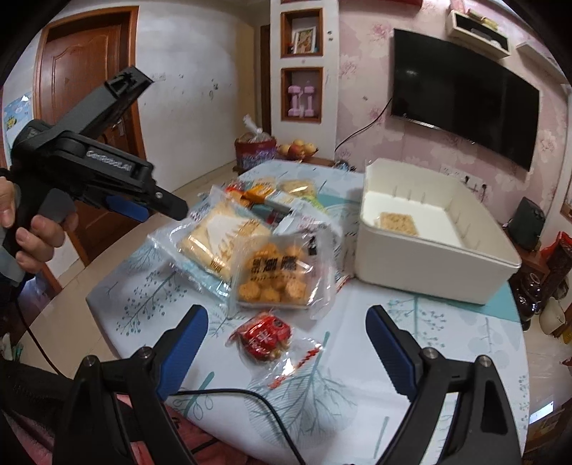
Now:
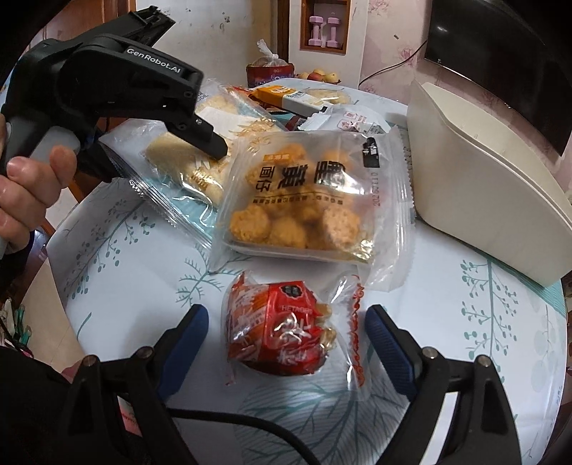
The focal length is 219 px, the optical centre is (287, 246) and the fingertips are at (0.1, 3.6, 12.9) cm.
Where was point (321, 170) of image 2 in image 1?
[284, 261]
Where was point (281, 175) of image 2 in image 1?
[264, 264]
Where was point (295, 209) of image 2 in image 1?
[272, 282]
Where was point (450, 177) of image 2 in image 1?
[366, 251]
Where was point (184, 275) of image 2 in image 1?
[212, 321]
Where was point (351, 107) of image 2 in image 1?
[308, 209]
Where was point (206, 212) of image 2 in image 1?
[221, 285]
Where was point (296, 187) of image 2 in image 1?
[272, 271]
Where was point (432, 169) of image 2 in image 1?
[359, 245]
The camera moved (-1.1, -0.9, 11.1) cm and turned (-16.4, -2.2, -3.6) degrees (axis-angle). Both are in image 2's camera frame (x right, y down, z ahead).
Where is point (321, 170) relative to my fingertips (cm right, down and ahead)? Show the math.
Same point in image 1: (284, 261)
Lens distortion: too large to triangulate
Depth ~ 11.0 cm
Right of the camera ~ 1.8 cm
Down from the camera ~ -4.0 cm
From the fingertips = (right, down, depth) - fingertips = (1.8, -4.0, 11.0) - (0.1, 3.6, 12.9) = (1.7, -7.6, -1.9) cm
Between the fingers? no
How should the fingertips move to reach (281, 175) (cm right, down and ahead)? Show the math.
Same point in image 1: (264, 264)
Lens distortion: too large to triangulate
Depth ~ 11.8 cm
Right of the camera ~ -0.3 cm
Down from the camera ~ -4.0 cm
From the fingertips = (right, down, depth) - fingertips = (-0.3, -4.0, 11.8) - (0.1, 3.6, 12.9) = (-0.4, -7.6, -1.1) cm
Between the fingers? no
